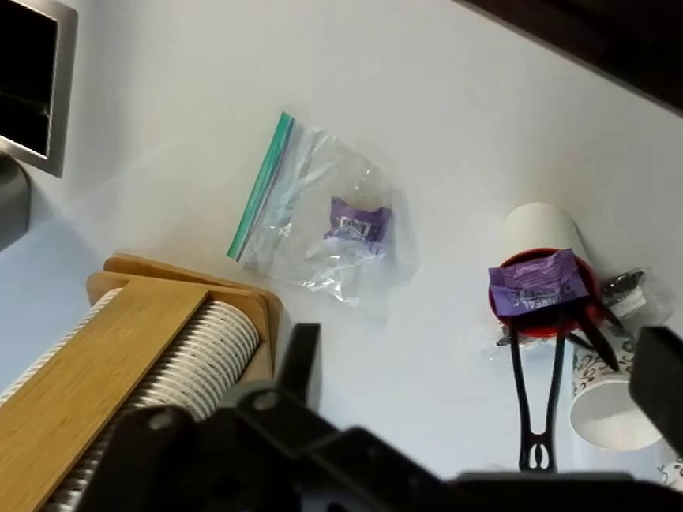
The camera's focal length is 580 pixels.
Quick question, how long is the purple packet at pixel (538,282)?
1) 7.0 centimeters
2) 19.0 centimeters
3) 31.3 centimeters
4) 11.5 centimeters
1
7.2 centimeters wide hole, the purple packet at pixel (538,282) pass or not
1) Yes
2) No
1
